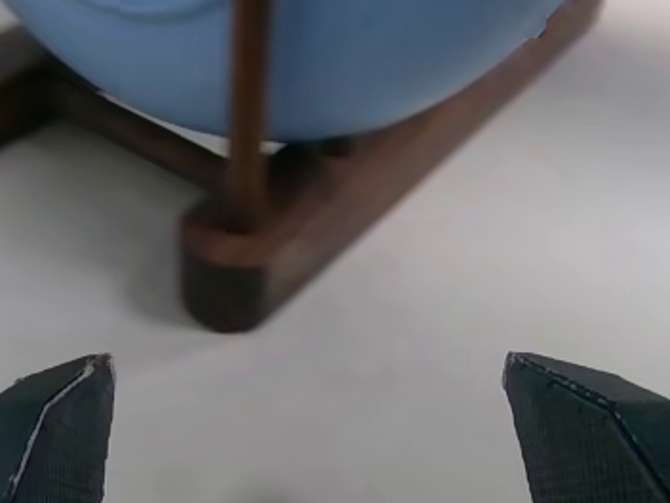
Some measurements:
is the surface at x=488, y=168 nearer to camera compared to the surface at x=560, y=50
Write 1 for yes and 0 for no. -> 1
Compute the depth of the surface at x=512, y=101 in camera coordinates. In mm, please. -> roughly 267 mm
Next, the distance between the surface at x=560, y=50 and the surface at x=370, y=197. In mm, please. -> roughly 130 mm
I need to know if the surface at x=370, y=197 is closer than 500 mm to the camera. Write 1 for yes and 0 for no. -> 1
Depth-wise, how much farther is the surface at x=77, y=18 than the surface at x=602, y=441? In mm, please. -> roughly 74 mm
What's the camera's distance to the surface at x=31, y=124? In mm, please. -> roughly 215 mm
Taking depth into account, what's the distance between the surface at x=488, y=168 and the surface at x=512, y=101? In mm, please. -> roughly 40 mm
